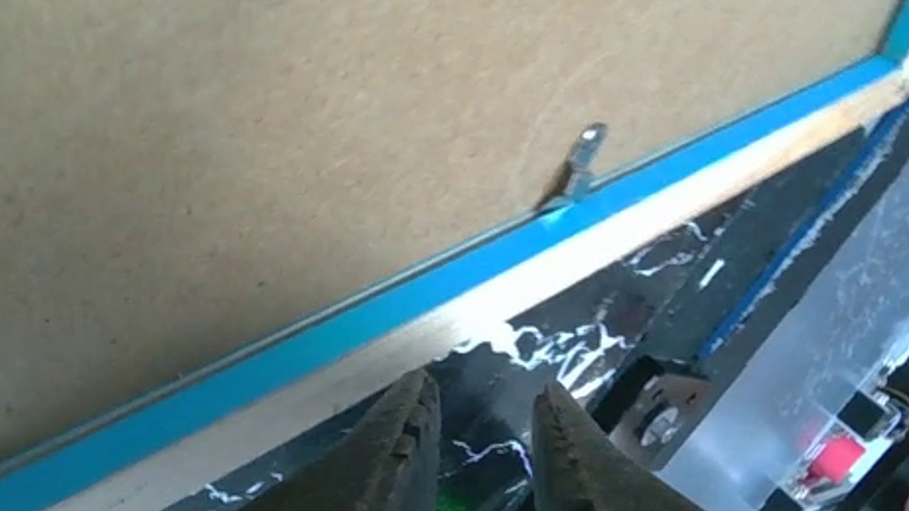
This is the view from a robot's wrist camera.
**From the wrist camera, does the brown backing board at pixel x=131, y=66 show up left or right of the gripper? Reply in plain English.**
Left, that's it.

